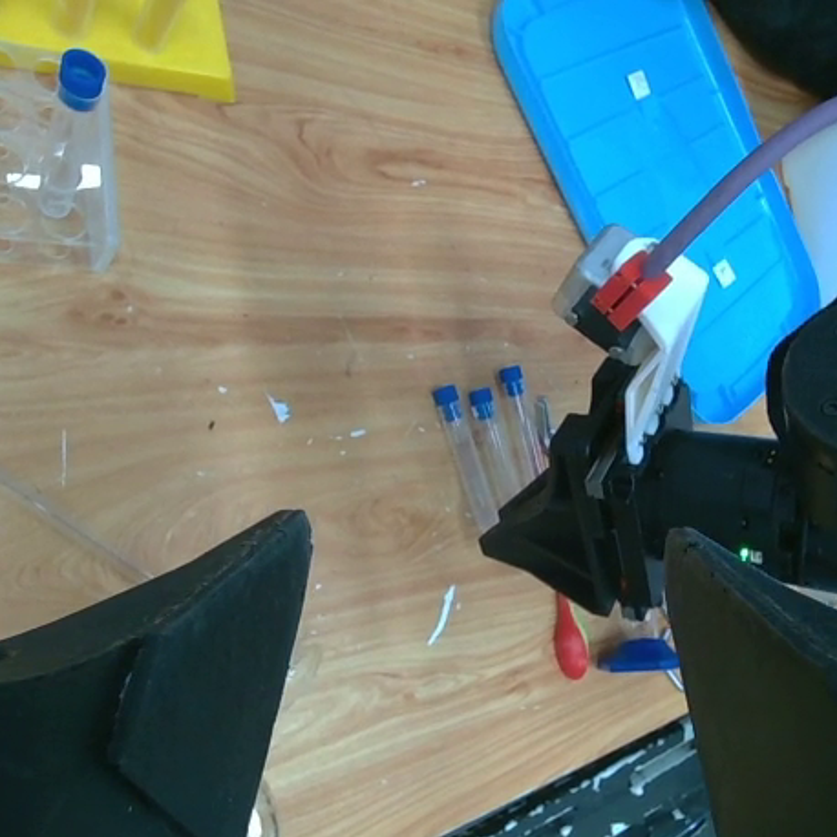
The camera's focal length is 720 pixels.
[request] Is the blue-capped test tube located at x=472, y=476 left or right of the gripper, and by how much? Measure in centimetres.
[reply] left: 1.1
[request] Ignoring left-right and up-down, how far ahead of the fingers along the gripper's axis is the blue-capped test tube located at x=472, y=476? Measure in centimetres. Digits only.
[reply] 16.5
